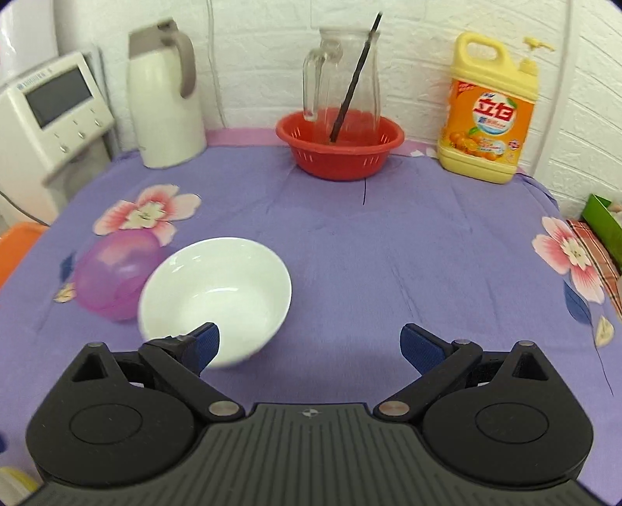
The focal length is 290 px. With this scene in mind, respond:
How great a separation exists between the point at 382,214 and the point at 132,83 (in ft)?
1.440

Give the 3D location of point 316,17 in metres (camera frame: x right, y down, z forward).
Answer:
(0.009, -0.386, 0.360)

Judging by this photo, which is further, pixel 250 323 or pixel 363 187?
pixel 363 187

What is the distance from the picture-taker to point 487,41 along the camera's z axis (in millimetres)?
275

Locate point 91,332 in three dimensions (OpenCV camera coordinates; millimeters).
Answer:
(-214, 77, 214)

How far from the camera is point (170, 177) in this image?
1.351 ft

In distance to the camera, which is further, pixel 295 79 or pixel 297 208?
pixel 295 79

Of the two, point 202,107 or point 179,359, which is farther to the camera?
point 202,107

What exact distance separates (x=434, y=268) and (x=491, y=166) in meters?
0.245

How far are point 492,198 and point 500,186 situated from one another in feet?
0.194

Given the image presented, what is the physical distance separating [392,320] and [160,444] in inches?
8.52

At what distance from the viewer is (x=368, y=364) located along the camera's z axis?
0.205 m

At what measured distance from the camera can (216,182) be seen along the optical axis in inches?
15.44

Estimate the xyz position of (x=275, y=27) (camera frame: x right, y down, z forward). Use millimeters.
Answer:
(-61, -381, 379)

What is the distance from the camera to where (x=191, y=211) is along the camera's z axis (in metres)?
0.342

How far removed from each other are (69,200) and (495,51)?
86.4 cm

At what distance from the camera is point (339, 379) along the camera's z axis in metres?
0.197

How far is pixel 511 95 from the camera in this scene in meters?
0.295

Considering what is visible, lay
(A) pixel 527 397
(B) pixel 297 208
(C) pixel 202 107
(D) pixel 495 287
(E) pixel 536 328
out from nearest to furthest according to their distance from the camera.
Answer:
(A) pixel 527 397, (E) pixel 536 328, (D) pixel 495 287, (B) pixel 297 208, (C) pixel 202 107

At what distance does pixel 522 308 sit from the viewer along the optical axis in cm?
23.0

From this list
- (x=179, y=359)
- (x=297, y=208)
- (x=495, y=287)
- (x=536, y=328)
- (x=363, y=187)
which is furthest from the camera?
(x=363, y=187)

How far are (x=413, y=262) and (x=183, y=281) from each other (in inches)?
8.48

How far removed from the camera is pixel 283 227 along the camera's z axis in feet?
1.043
